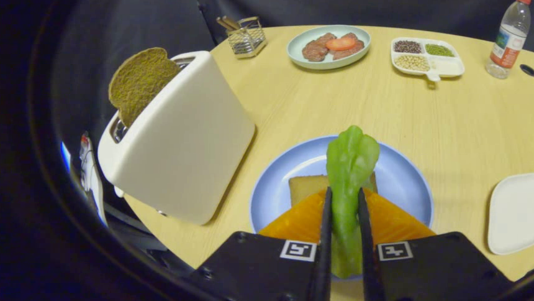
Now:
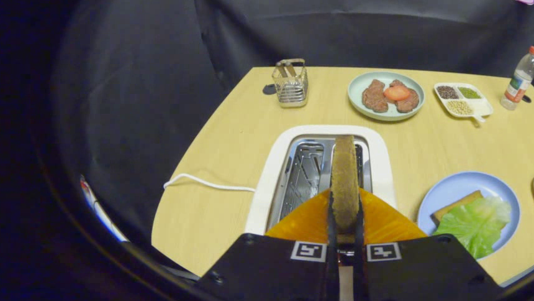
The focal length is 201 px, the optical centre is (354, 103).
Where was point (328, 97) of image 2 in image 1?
[277, 49]
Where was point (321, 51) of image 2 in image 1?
[299, 14]
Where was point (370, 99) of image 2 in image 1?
[309, 49]
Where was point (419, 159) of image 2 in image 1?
[322, 110]
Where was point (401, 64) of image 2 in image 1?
[378, 23]
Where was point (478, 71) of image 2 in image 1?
[473, 35]
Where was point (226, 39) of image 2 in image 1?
[220, 9]
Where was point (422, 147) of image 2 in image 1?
[335, 99]
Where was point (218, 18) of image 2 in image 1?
out of view
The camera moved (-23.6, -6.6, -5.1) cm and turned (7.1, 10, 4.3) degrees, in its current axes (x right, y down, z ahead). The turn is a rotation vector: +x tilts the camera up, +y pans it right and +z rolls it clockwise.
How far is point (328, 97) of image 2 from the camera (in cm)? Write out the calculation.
Same point in image 1: (277, 49)
Lens distortion: too large to triangulate
Estimated depth: about 53.3 cm
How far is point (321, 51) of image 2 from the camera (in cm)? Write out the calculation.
Same point in image 1: (299, 14)
Lens distortion: too large to triangulate
Estimated depth: about 72.6 cm
